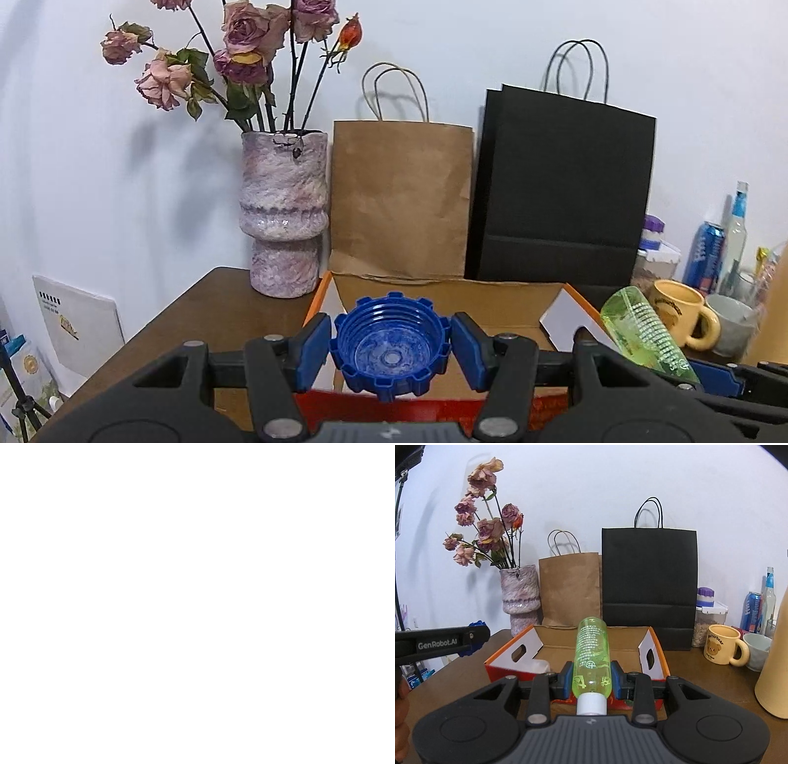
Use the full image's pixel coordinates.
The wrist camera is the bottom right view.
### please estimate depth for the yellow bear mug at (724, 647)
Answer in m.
roughly 0.362 m

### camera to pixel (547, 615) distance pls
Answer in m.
roughly 0.611 m

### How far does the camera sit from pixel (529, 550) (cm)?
roughly 60.8 cm

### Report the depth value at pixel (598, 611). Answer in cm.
roughly 54.5 cm

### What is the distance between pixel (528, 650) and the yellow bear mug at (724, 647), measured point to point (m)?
roughly 0.504 m

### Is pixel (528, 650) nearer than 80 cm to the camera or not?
yes

